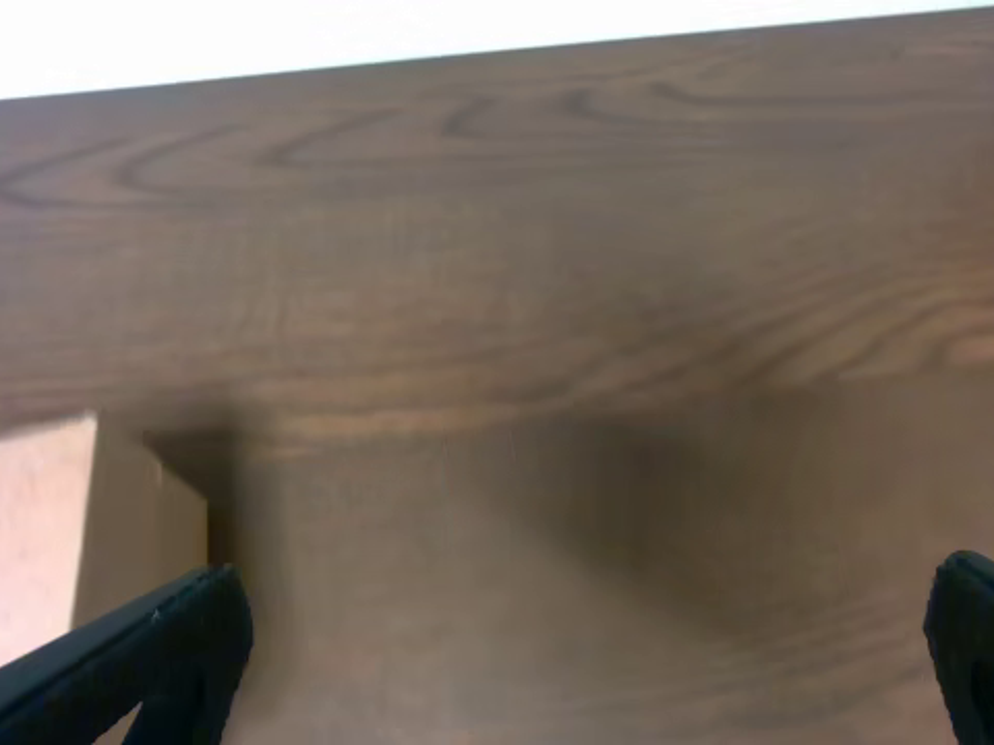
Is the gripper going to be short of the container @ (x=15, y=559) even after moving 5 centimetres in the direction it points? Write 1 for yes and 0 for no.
1
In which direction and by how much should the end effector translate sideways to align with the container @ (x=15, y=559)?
19.7 centimetres left.
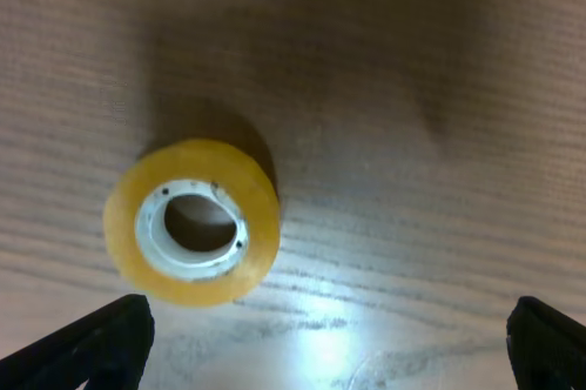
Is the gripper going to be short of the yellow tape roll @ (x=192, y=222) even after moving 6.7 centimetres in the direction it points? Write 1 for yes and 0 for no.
0
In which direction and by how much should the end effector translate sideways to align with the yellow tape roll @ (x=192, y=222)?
4.8 centimetres left.
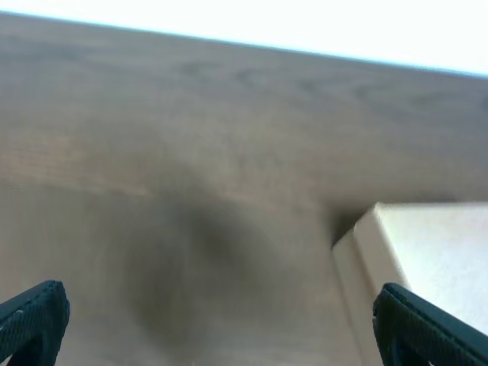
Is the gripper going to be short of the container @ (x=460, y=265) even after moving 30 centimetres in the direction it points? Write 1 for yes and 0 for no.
0
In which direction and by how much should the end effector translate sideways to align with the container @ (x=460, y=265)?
19.8 centimetres right.
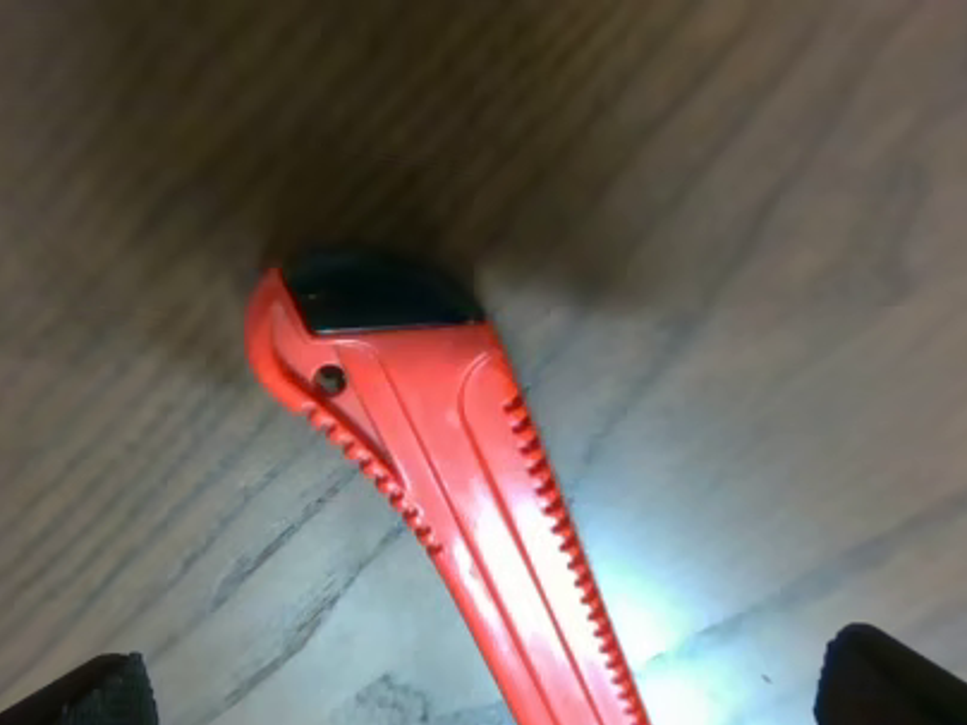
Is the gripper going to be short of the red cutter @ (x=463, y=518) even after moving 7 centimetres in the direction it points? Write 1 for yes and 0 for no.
0
